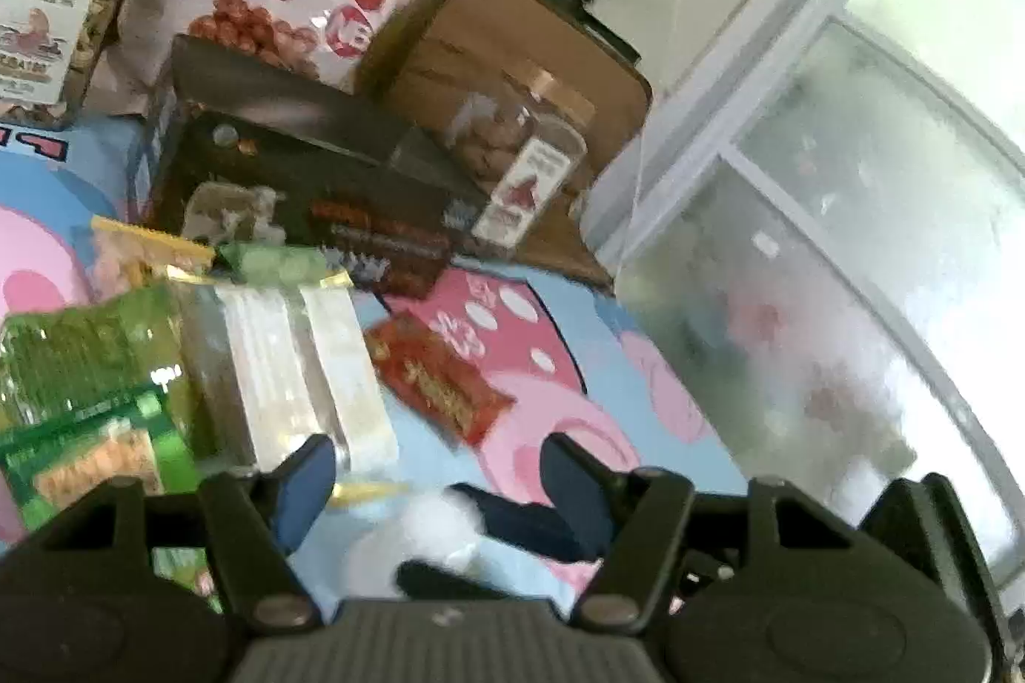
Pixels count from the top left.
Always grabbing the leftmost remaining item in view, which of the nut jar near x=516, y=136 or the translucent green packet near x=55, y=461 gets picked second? the nut jar
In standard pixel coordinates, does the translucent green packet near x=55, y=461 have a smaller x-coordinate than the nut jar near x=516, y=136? yes
